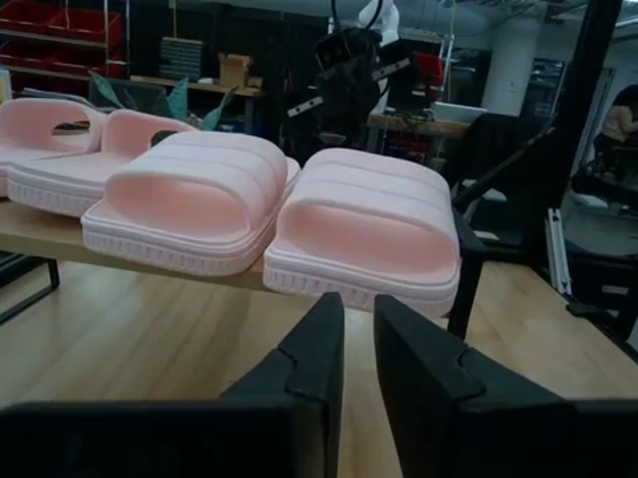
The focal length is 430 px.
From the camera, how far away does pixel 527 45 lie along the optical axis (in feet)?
14.205

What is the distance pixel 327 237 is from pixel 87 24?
513.7 centimetres

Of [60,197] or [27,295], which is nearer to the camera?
[60,197]

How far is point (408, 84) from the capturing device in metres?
0.571

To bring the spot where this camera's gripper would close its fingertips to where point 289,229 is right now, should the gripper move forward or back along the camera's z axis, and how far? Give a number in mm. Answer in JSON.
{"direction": "forward", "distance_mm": 111}

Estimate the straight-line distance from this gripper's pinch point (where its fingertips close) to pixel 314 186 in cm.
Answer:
13.0

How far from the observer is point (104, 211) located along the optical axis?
0.233m

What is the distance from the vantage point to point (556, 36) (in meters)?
4.330

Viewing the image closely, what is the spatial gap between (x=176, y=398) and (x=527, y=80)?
193.93 inches

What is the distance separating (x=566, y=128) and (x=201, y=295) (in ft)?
2.038

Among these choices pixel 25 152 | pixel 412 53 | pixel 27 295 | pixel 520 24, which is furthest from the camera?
pixel 520 24

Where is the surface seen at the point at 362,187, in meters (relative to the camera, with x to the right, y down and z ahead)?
(0.023, -0.028, 0.233)

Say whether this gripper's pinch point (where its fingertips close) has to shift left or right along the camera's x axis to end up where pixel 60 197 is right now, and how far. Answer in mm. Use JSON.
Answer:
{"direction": "left", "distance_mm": 165}

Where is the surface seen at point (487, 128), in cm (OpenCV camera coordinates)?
(87.2, -57.5, 222.9)

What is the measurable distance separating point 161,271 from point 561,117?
0.692 metres

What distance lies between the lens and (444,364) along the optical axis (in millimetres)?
68

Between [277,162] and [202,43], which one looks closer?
[277,162]

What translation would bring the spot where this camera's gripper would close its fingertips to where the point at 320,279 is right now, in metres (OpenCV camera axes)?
(-0.009, 0.000, 0.105)

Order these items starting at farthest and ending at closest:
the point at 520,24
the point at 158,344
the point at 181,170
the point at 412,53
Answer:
the point at 520,24, the point at 412,53, the point at 158,344, the point at 181,170

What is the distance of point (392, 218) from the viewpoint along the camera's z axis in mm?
213

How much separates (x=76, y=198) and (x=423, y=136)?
2397 mm

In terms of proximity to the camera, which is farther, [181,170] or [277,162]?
[277,162]

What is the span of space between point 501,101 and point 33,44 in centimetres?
471.0

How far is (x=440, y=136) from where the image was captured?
2.424 metres

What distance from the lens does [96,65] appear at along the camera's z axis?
4.333 meters

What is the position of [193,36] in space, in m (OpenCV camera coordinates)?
(-1.315, -2.121, 4.501)

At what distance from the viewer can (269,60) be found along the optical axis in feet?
15.081
